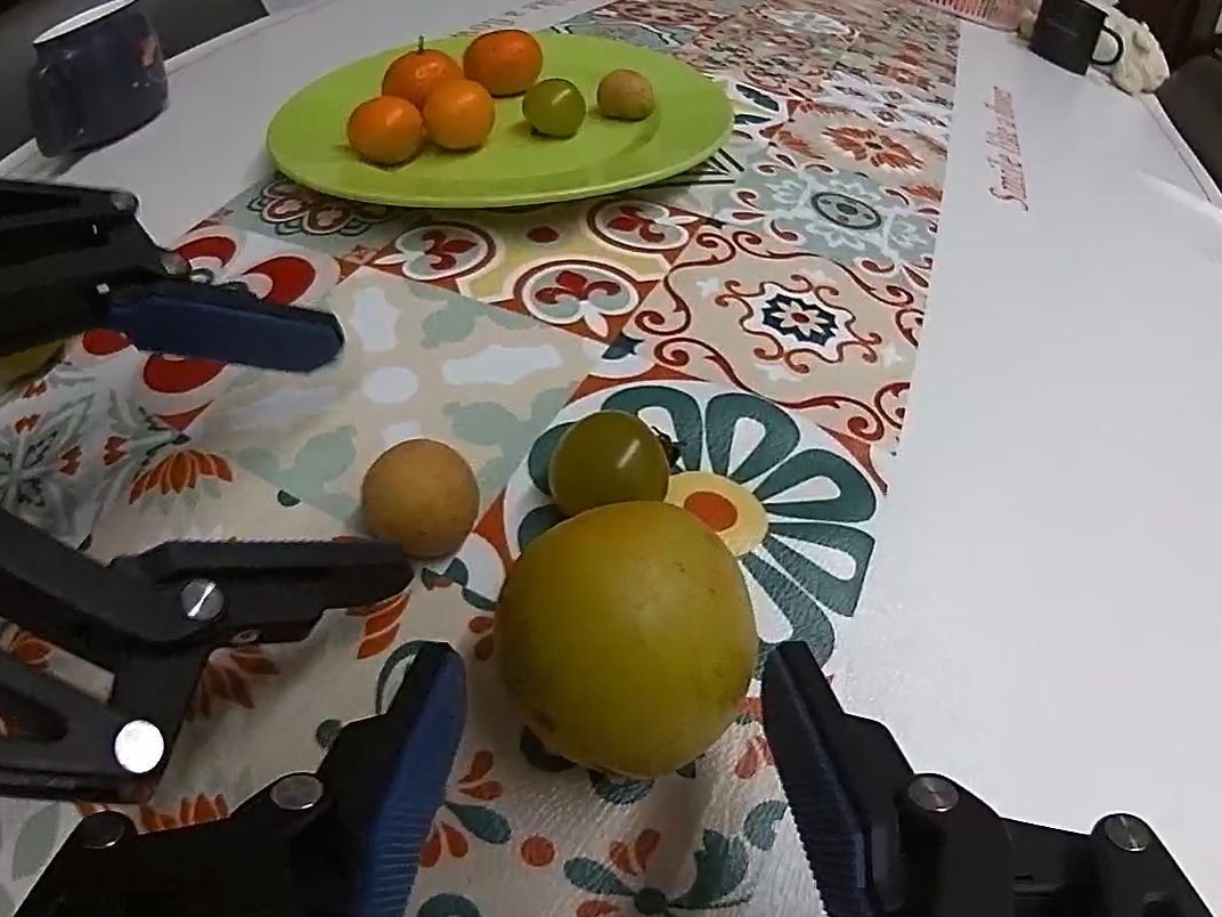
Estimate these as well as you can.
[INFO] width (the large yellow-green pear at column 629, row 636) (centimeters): 4.5
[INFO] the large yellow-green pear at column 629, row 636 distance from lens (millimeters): 107
